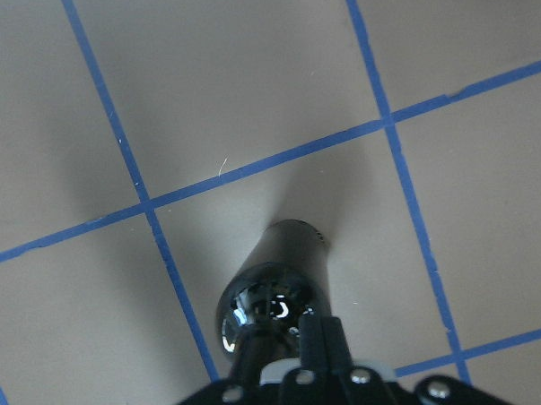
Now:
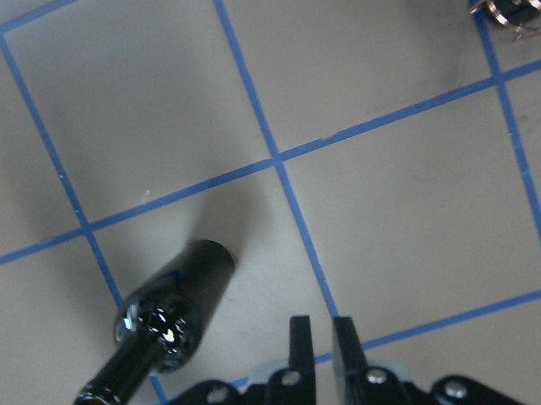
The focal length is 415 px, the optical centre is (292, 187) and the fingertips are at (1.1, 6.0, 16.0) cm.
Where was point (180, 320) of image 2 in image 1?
[307, 309]
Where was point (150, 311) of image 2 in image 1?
[267, 298]
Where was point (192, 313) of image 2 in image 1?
[319, 299]
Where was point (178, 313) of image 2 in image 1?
[302, 299]
